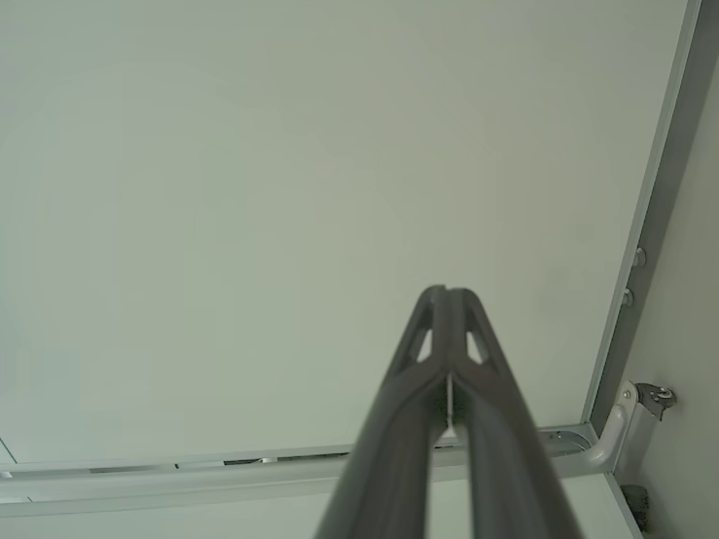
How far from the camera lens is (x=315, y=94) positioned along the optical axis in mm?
647

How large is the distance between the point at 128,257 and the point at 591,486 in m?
0.863

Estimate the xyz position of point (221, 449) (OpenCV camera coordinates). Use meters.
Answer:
(-0.261, 0.349, 0.976)

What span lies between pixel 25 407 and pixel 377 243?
0.681m

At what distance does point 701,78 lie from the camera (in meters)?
0.620

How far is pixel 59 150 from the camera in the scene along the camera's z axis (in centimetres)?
67.1

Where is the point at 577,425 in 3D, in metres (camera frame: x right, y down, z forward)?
(0.464, 0.336, 0.970)

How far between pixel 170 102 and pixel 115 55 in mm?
77

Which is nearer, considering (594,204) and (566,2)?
(566,2)

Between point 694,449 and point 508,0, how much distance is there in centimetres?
72.5

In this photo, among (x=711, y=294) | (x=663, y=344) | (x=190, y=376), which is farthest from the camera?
(x=190, y=376)

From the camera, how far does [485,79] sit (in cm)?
62.5

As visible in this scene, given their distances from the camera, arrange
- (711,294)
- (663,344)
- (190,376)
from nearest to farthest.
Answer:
(711,294) < (663,344) < (190,376)

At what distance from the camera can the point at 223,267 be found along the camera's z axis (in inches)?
30.21

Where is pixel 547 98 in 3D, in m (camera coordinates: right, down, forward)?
(0.260, -0.237, 0.630)

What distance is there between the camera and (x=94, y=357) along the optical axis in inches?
33.47

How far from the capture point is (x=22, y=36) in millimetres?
599

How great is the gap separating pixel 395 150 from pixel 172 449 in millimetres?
710

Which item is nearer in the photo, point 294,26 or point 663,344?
point 294,26

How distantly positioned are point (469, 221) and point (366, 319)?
0.799 ft

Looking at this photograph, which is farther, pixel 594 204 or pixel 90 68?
pixel 594 204

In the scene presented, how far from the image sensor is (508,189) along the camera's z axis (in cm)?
70.2

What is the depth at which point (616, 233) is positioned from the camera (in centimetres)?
73.1
